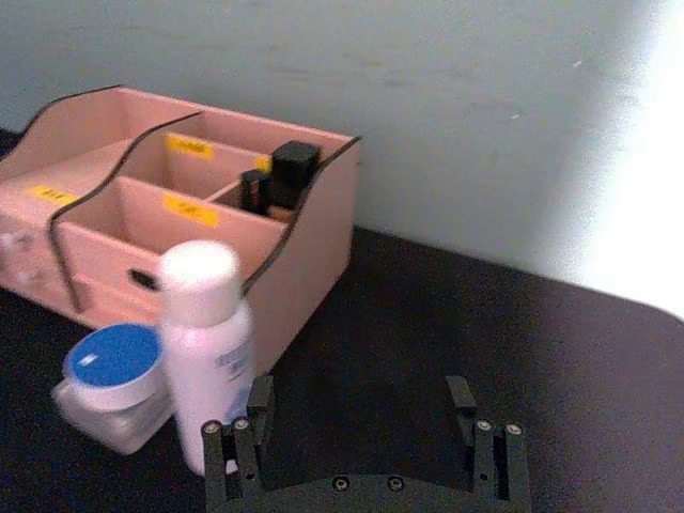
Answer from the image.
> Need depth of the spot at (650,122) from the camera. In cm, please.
around 36.3cm
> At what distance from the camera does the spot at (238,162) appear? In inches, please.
around 14.0in
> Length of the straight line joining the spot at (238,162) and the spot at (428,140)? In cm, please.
around 20.2cm
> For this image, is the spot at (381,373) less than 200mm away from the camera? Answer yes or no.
no
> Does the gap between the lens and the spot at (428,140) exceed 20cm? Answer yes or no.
yes
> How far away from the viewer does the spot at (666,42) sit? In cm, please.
around 33.3cm
